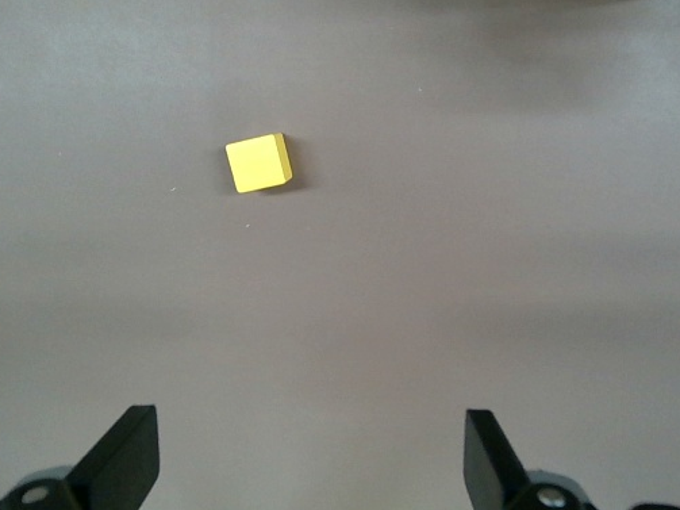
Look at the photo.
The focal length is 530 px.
Find the offset of the yellow block from the fingertip point, expressed in the gripper frame. Answer in centimeters.
Answer:
left: 7.6, up: 8.7, forward: 36.2
